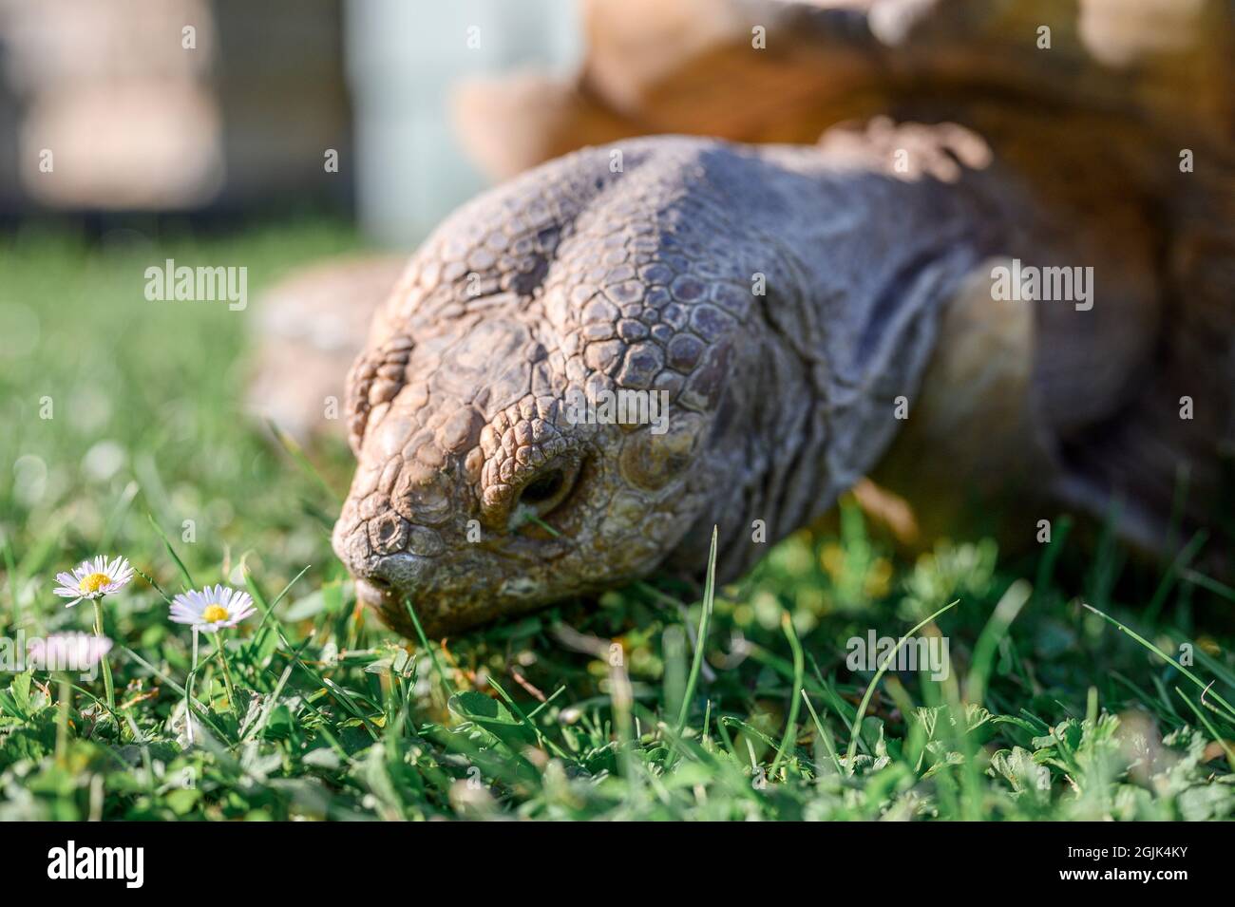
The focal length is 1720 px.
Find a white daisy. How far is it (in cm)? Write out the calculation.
Pixel: (68, 651)
Endpoints: (28, 654), (110, 648)
Apparent span = sqrt((110 - 28)**2 + (654 - 648)**2) = 82 px
True span ~ 2.1 cm
Depth = focal length * true span / apparent span = 1720 * 2.1 / 82 = 44.0 cm
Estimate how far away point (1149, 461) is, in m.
0.605
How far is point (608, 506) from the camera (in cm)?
43.7
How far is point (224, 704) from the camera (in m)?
0.426
